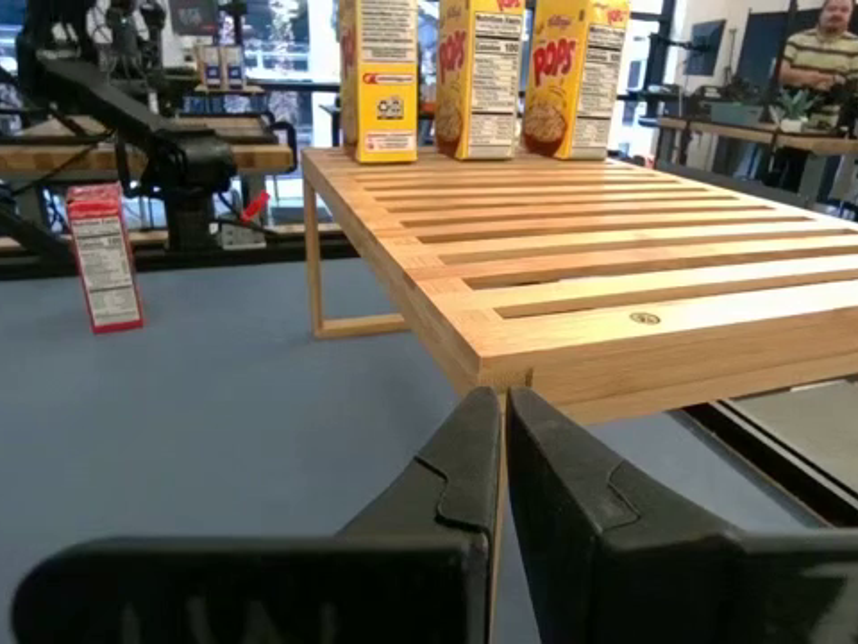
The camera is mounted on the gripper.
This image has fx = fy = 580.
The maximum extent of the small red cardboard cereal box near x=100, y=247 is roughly 13.2 cm.
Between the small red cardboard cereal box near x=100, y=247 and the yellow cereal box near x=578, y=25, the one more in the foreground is the yellow cereal box.
